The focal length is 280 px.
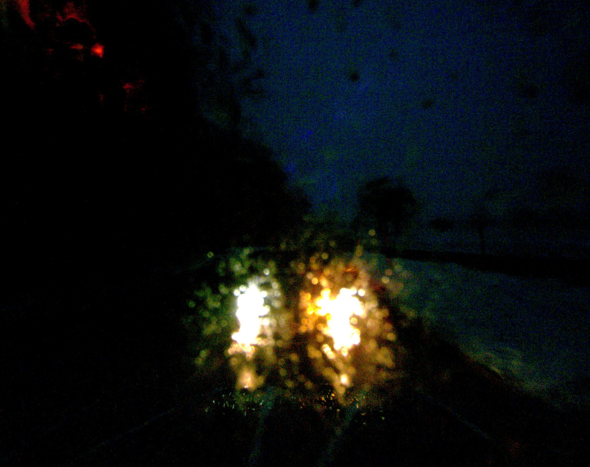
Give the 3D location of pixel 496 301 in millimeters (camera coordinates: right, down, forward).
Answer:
(3973, 1354, 5975)

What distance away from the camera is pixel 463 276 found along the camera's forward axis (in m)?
9.23

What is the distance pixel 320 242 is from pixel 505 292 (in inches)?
1401

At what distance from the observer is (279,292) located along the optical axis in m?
4.14

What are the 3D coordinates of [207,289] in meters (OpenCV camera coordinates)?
(-2.96, 1.90, 9.35)

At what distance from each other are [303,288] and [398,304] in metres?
3.09

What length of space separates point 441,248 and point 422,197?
16.0ft

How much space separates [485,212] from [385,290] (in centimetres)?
416

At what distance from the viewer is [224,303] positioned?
7.40 m

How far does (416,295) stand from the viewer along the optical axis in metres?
7.05

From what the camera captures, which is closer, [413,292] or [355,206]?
[413,292]

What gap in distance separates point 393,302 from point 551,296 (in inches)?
119

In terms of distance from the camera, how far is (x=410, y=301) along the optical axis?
6.47 metres

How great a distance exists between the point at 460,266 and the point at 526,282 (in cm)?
533

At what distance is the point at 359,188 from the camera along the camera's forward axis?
176ft

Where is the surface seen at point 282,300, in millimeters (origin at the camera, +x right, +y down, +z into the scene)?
(-169, 908, 3824)

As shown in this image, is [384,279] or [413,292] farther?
[384,279]

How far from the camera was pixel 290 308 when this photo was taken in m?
3.67

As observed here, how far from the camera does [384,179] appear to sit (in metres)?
50.8

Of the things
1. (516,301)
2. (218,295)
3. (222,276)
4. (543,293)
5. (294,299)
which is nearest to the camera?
(294,299)

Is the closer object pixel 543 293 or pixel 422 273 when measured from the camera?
pixel 543 293

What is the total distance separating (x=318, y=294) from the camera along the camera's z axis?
4031 mm

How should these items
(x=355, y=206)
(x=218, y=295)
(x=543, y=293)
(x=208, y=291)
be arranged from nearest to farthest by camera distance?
(x=543, y=293), (x=218, y=295), (x=208, y=291), (x=355, y=206)
